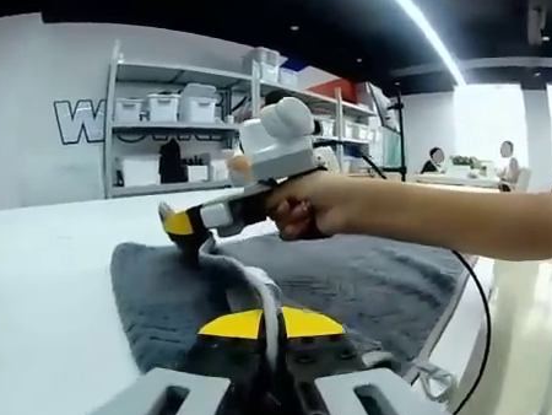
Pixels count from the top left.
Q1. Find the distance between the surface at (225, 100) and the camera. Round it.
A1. 123 in

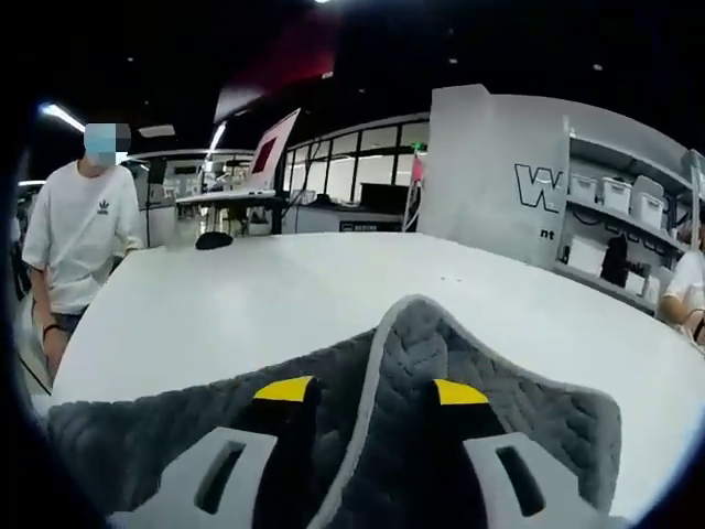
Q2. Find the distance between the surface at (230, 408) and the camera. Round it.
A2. 4 in

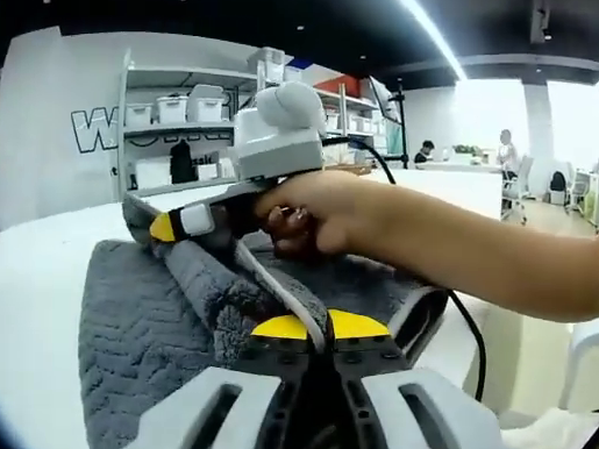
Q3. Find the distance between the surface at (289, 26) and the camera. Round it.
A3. 101 in

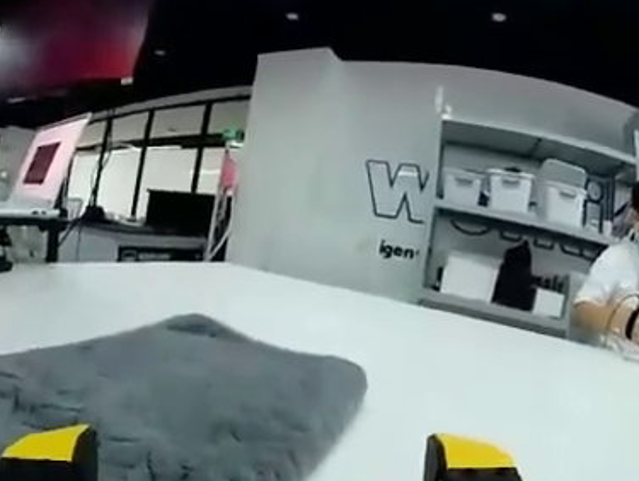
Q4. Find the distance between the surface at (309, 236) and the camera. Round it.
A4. 115 in

